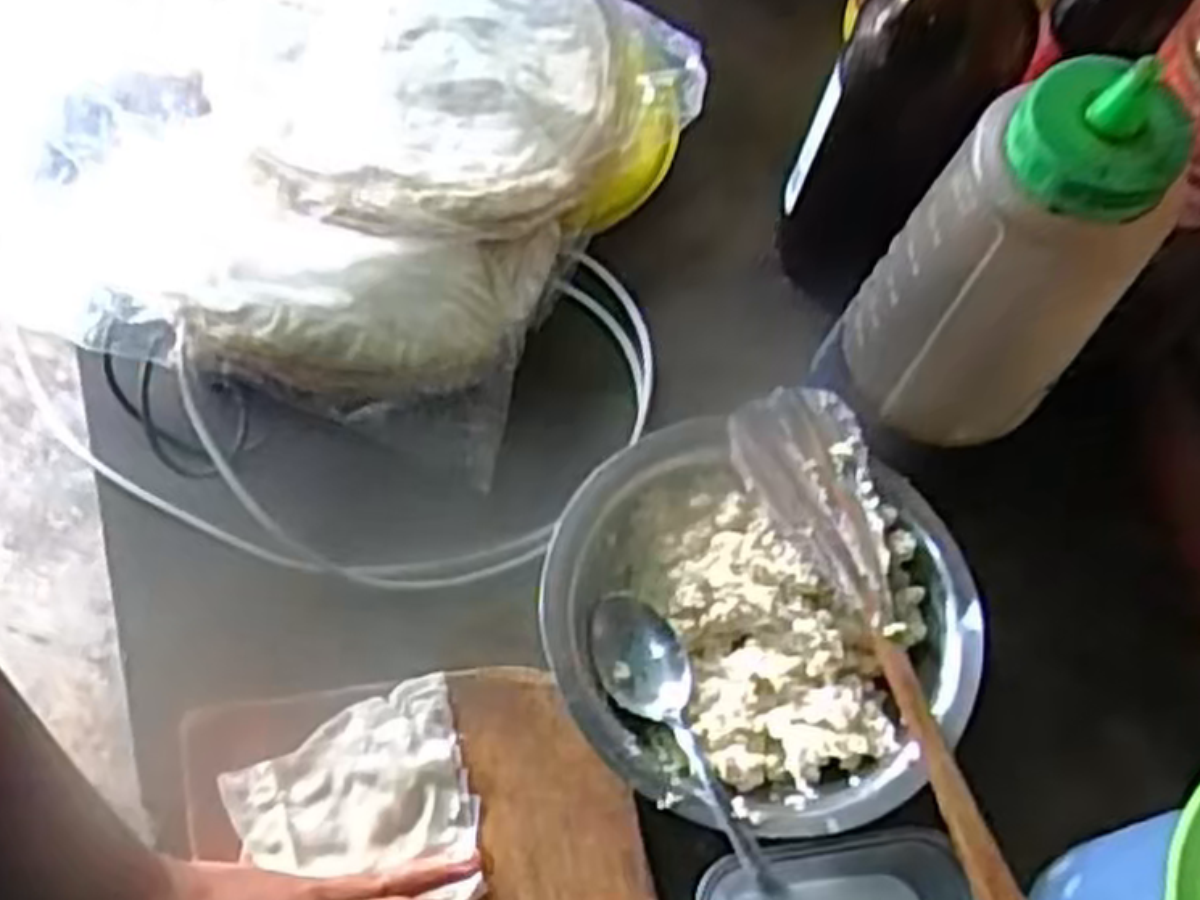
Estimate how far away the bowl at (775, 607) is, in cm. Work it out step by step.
Opposite edges: (536, 621), (986, 621)
Real size ≈ 19.8 cm
Apparent size = 986 − 536 = 450 px
Focal length ≈ 1220 px
Distance = focal length × real size ÷ apparent size = 1220 × 19.8 ÷ 450 = 53.7 cm
